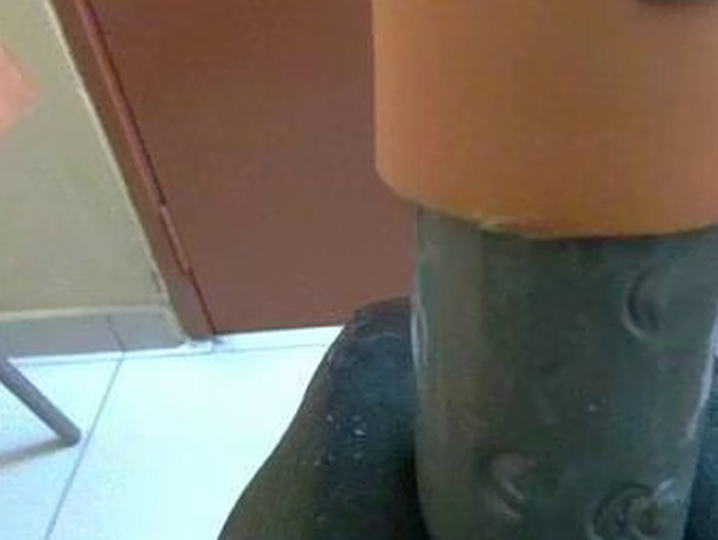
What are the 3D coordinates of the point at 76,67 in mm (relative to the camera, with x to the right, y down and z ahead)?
(-326, -235, 1057)

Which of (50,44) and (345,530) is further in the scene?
(50,44)

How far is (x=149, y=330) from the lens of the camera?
1.298 meters

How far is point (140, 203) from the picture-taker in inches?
45.95

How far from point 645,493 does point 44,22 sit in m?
1.081

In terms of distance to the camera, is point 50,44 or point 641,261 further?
point 50,44

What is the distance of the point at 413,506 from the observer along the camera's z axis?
6.4 centimetres

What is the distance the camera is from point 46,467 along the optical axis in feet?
3.832

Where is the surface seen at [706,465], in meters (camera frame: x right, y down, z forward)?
(0.027, 0.015, 0.064)

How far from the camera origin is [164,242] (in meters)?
1.202

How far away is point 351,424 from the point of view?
0.068 meters

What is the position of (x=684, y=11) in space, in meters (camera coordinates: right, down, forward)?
(0.020, -0.016, 0.051)

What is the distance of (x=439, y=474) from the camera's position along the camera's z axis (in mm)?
60

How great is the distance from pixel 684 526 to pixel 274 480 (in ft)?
0.100

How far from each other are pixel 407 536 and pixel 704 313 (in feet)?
0.088

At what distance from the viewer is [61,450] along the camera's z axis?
118.7 centimetres

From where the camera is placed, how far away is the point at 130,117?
1.090 meters

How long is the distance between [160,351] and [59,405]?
15.4 centimetres

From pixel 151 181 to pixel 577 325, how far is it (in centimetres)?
112.4

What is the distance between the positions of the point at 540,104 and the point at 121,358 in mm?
1310
